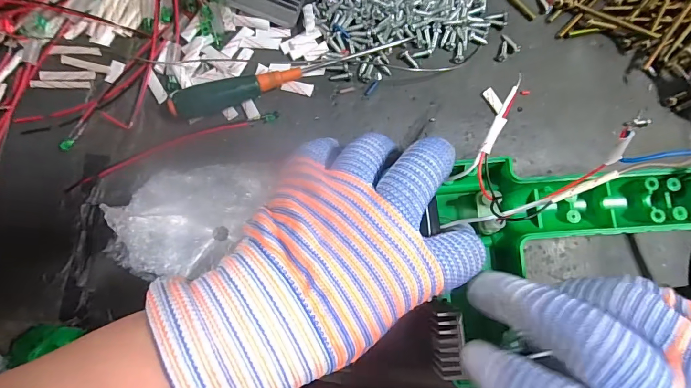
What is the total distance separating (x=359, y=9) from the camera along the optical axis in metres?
0.24

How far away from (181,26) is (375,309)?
0.644 ft

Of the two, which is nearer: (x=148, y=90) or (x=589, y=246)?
(x=148, y=90)

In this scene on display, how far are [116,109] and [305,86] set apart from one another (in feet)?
0.36

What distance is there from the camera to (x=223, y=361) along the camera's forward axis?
13.2cm

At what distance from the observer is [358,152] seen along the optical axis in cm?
17.5

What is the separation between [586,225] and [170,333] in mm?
215

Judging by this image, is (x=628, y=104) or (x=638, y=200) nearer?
(x=638, y=200)

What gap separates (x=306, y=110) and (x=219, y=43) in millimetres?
67

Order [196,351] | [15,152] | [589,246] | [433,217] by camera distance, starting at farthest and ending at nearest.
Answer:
[589,246] > [15,152] > [433,217] > [196,351]

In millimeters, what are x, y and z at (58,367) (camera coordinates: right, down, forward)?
(-103, 62, 132)

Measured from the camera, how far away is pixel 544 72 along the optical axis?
25.2 centimetres

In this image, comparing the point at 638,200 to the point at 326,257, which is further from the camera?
the point at 638,200

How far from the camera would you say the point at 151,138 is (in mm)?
216

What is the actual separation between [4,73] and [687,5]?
428 mm

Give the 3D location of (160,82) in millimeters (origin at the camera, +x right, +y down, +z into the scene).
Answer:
(-110, -66, 219)

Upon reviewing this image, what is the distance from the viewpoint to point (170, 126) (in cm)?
21.9

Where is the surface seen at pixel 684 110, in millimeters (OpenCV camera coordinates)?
(227, -56, 260)

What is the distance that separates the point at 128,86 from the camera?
22.0cm

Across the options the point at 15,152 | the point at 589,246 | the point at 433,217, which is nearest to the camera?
the point at 433,217

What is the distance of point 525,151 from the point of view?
24.2 centimetres

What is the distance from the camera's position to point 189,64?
0.22 metres
